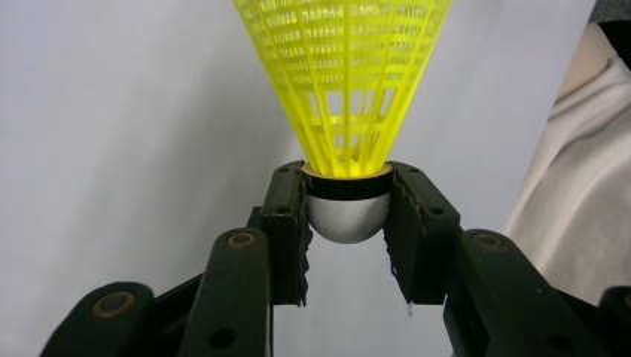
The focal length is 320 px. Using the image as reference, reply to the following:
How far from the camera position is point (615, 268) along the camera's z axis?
19.8cm

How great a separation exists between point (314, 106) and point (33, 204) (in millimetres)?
176

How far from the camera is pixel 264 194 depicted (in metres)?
0.182

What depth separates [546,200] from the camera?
0.724ft

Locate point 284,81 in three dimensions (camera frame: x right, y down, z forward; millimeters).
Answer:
(-8, -25, 84)

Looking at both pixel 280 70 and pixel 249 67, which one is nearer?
pixel 280 70

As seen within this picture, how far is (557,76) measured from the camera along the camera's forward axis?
7.68 inches

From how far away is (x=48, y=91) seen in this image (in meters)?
0.173

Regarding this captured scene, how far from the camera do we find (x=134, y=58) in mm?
177

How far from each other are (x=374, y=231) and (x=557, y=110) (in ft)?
0.744

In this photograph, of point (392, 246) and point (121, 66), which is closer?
point (392, 246)

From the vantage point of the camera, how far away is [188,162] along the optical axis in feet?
0.586

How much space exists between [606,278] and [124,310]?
0.261 meters

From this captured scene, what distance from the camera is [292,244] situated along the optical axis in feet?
0.248

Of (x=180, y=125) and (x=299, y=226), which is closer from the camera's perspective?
(x=299, y=226)

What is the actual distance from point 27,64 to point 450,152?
240 millimetres

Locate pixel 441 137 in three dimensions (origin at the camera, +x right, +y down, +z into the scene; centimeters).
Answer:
(7.5, -2.4, 19.0)
